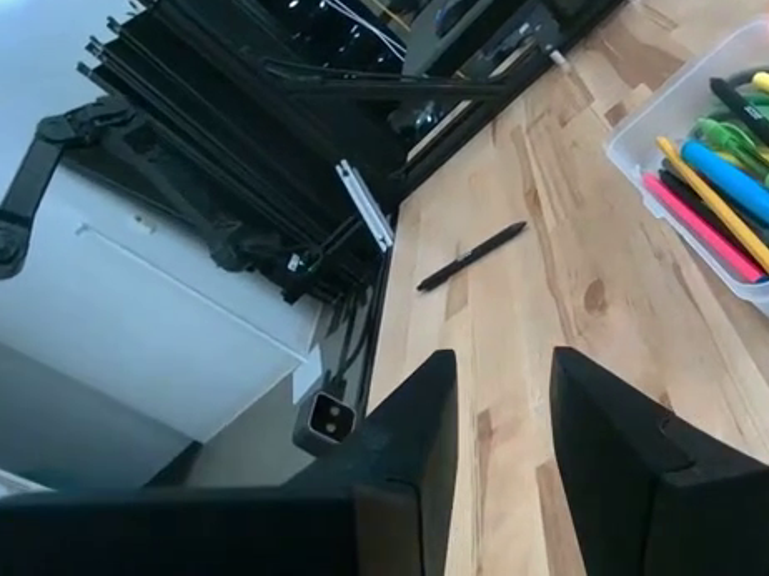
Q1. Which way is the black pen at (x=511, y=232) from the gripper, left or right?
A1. Right.

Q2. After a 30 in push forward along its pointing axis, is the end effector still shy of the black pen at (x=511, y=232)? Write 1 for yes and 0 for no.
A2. 0

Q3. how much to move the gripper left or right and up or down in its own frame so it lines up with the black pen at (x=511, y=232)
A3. 1.8 in to the right and 3.2 in down.

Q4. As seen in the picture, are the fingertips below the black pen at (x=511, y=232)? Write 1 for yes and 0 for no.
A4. 1.

